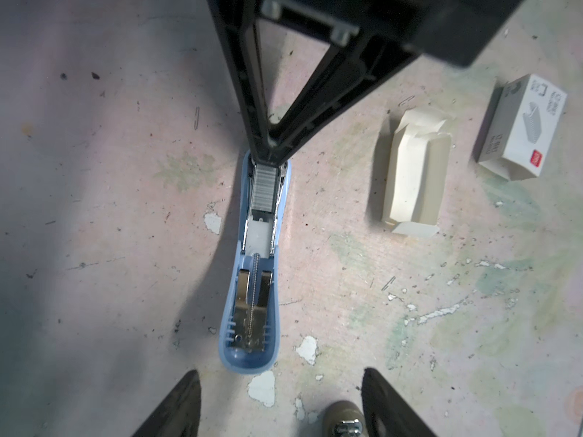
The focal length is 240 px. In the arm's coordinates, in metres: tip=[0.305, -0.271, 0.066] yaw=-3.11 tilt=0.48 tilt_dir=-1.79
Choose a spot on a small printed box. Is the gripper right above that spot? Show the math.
Small printed box: pixel (531, 103)
Going straight down, the gripper lands at: (273, 358)
Error right in the image ≈ 0.166 m
Error up in the image ≈ 0.128 m
Image right, in the arm's axes = (cos(yaw), sin(yaw)) = (cos(-3.11), sin(-3.11)) = (-1.000, -0.032)
Image up, in the arm's axes = (-sin(yaw), cos(yaw)) = (0.032, -1.000)
Move = error right × image right + error up × image up = 0.166 × (-1.000, -0.032) + 0.128 × (0.032, -1.000) = (-0.162, -0.133) m
New position = tip + move = (0.305, -0.271) + (-0.162, -0.133) = (0.143, -0.404) m
Distance to move = √((-0.162)² + (-0.133)²) = 0.210 m
Lined up (within 0.02 m)? 0.210 ≥ 0.02, so no
